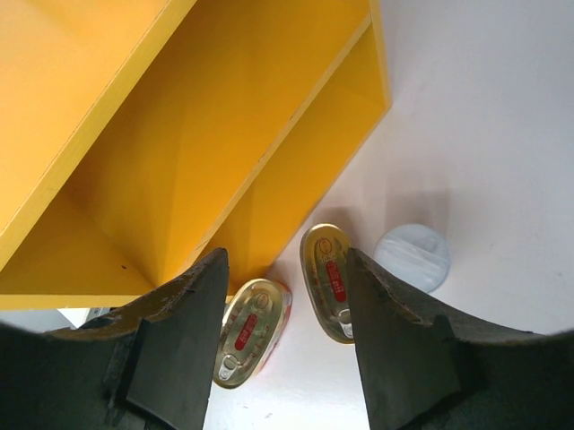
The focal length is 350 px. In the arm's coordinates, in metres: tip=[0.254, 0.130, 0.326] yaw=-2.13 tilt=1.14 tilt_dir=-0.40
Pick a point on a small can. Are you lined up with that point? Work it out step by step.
Small can: pixel (256, 317)
Spot straight below the gripper: (369, 279)
Offset right in the image: about -0.141 m
Offset up in the image: about -0.046 m
Image right, in the arm's axes = (cos(yaw), sin(yaw)) = (cos(-2.13), sin(-2.13)) = (-0.531, -0.848)
Image up, in the arm's axes = (-sin(yaw), cos(yaw)) = (0.848, -0.531)
Move = offset right * image right + offset up * image up = -0.141 * (-0.531, -0.848) + (-0.046) * (0.848, -0.531) = (0.036, 0.144) m
New position = tip + move = (0.254, 0.130) + (0.036, 0.144) = (0.290, 0.274) m
Length of the move = sqrt(0.036^2 + 0.144^2) = 0.148 m
Lined up (within 0.02 m)? 0.148 >= 0.02, so no
